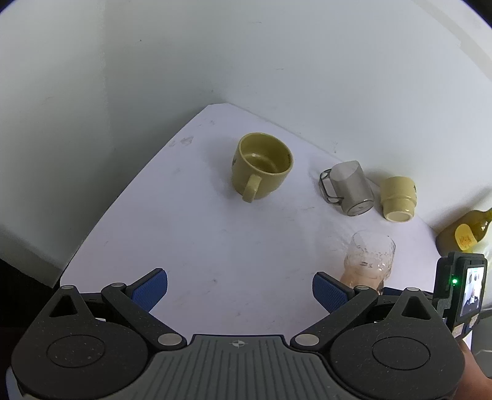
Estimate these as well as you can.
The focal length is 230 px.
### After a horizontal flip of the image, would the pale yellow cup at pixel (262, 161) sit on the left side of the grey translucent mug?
no

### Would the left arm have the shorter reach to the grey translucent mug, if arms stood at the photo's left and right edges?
no

